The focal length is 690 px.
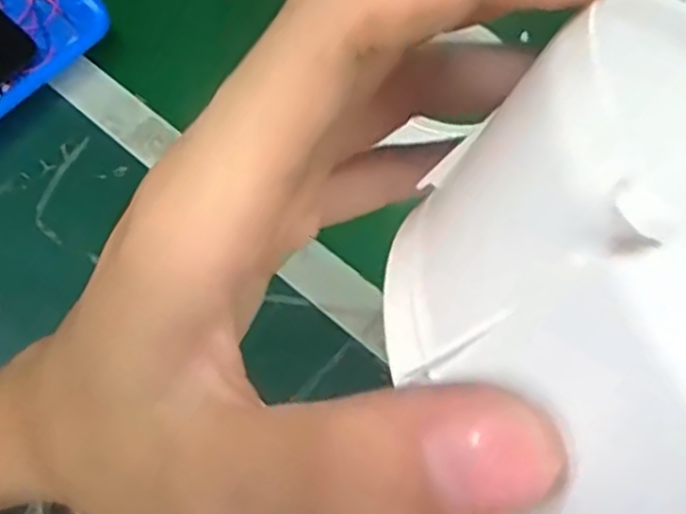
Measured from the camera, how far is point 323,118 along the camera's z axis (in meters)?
0.12

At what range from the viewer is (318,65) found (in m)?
0.11

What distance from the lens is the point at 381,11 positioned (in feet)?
0.35

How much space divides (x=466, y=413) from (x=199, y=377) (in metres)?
0.05

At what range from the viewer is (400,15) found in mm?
109

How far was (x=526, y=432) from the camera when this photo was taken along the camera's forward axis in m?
0.09

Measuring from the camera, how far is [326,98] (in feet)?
0.37

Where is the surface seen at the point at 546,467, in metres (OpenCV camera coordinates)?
(0.023, 0.025, 0.091)

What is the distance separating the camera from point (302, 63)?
11.0 cm

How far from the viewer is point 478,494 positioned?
3.58 inches

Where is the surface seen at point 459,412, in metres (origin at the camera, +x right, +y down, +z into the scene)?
(0.013, 0.019, 0.092)

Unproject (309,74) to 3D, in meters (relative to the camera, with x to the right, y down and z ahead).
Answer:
(-0.006, -0.029, 0.110)

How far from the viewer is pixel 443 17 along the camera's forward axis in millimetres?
111
